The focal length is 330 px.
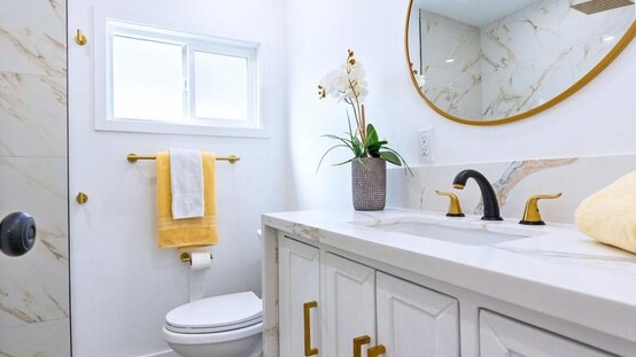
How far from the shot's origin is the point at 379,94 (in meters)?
1.38

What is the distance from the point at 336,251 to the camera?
79cm

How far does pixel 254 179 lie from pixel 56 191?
97cm

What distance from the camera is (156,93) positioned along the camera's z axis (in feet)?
6.23

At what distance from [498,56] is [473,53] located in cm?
9

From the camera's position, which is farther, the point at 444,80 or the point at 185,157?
the point at 185,157

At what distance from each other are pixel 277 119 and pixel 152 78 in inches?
29.7

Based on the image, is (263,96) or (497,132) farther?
(263,96)

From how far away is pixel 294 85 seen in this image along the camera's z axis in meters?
2.05

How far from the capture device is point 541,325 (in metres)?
0.39

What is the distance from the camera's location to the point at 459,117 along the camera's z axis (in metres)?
1.05

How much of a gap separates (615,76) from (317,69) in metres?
1.32

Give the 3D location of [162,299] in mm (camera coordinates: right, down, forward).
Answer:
(-844, 653, 1790)

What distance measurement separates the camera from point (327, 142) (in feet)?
5.59

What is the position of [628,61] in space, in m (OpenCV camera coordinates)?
(0.64, -0.24, 0.70)

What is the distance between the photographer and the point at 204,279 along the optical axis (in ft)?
6.07

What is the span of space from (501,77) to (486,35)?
146mm

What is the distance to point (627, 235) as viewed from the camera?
459 mm

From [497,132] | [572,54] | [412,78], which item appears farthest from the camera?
[412,78]

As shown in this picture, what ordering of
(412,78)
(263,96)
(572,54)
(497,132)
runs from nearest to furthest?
(572,54)
(497,132)
(412,78)
(263,96)

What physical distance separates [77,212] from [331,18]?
1.59 metres

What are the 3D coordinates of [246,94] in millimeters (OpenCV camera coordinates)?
(-466, -543, 2149)

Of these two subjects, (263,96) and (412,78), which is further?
(263,96)
